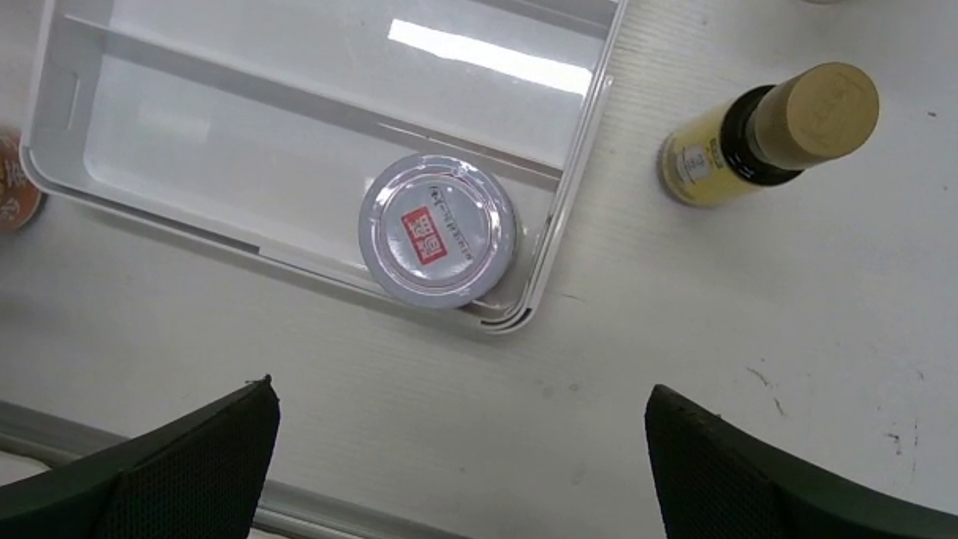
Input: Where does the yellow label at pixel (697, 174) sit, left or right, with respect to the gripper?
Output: The yellow label at pixel (697, 174)? right.
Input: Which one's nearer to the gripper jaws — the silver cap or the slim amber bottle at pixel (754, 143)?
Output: I'd say the silver cap.
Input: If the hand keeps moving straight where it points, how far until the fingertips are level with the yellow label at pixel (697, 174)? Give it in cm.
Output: 14.2 cm.
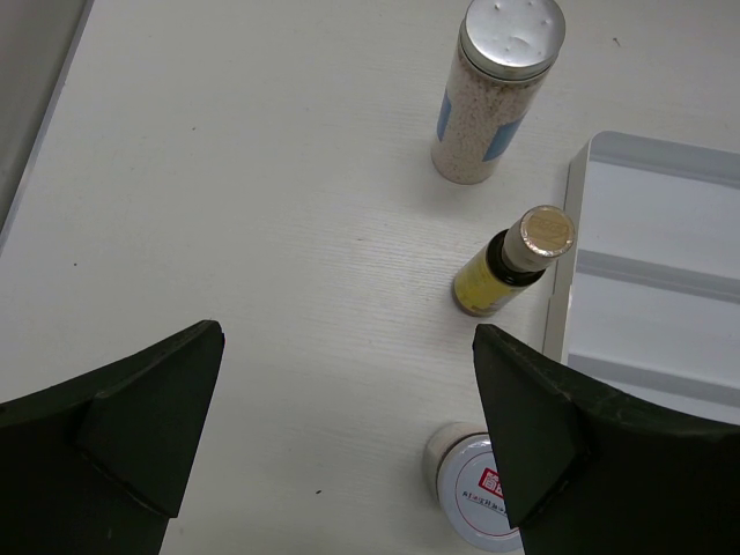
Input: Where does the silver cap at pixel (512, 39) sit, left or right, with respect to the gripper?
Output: The silver cap at pixel (512, 39)? right.
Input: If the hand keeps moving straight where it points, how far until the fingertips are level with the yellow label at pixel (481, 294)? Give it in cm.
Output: 10.7 cm.
